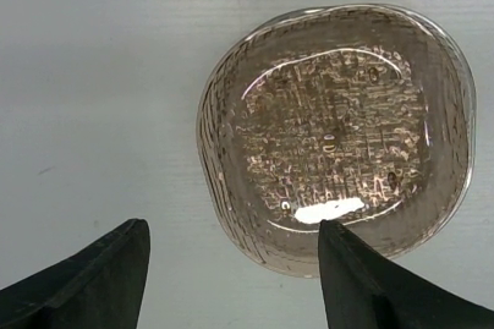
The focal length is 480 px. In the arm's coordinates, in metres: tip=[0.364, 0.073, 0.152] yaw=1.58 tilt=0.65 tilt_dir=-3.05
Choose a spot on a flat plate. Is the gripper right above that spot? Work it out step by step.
Flat plate: pixel (335, 136)
Going straight down, the gripper lands at: (256, 150)
Gap right in the image ≈ 0.047 m
Gap up in the image ≈ 0.008 m
Image right, in the arm's axes = (cos(yaw), sin(yaw)) = (cos(1.58), sin(1.58)) = (-0.009, 1.000)
Image up, in the arm's axes = (-sin(yaw), cos(yaw)) = (-1.000, -0.009)
Move = gap right × image right + gap up × image up = 0.047 × (-0.009, 1.000) + 0.008 × (-1.000, -0.009) = (-0.008, 0.047) m
New position = tip + move = (0.364, 0.073) + (-0.008, 0.047) = (0.356, 0.120) m
Distance to move = √((-0.008)² + 0.047²) = 0.048 m
Lined up (within 0.02 m)? 0.048 ≥ 0.02, so no
